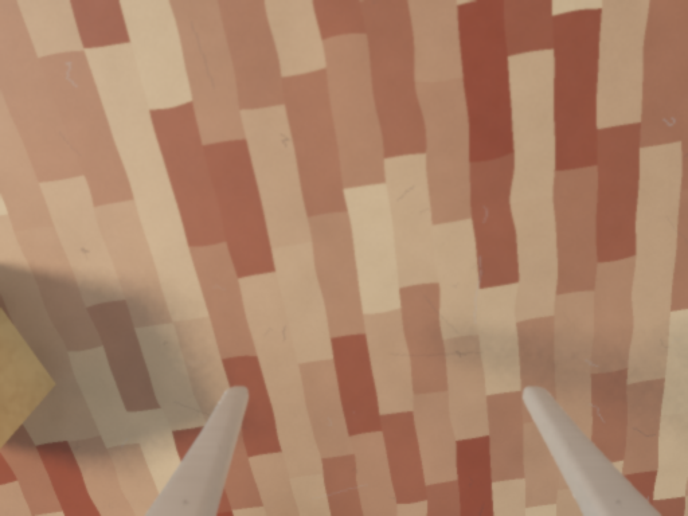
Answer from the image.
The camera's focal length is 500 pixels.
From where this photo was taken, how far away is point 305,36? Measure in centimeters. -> 13.3 cm
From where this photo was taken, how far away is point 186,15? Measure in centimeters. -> 13.1 cm
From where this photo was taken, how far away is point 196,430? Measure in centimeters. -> 17.9 cm
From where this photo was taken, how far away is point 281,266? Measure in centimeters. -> 15.7 cm
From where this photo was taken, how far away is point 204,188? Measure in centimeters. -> 14.7 cm
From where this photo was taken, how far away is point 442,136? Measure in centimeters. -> 14.4 cm
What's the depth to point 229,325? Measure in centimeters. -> 16.4 cm
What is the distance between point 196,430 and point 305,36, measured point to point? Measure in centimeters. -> 13.5 cm
